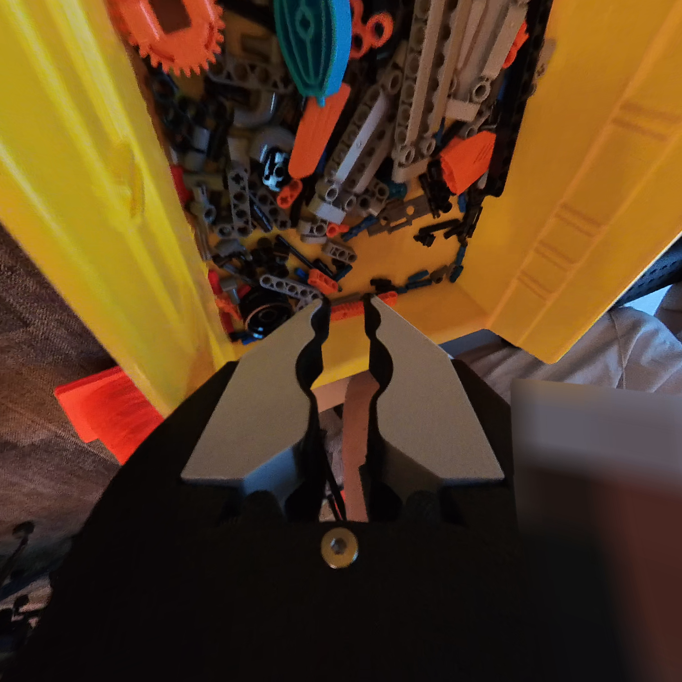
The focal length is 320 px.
The Euclidean distance from the mottled brown carpet located at 22,358 to the bright red block located at 99,403 measures 10 inches.
The Euclidean distance from the toothed orange plastic gear located at 164,13 to the glossy yellow moulded plastic bin located at 608,163 measures 7 inches.
The Euclidean distance from the black ribbed rubber wheel located at 267,312 to the point at 664,18 measures 9 inches.
The Euclidean distance from the teal-and-blue leaf-shaped panel located at 311,21 to the short orange studded plastic beam located at 349,309 measures 6 inches.
The Euclidean distance from the point at 475,206 to the point at 137,71 measures 7 inches.
The Euclidean distance from the point at 26,267 to the point at 25,607 measures 108 inches.
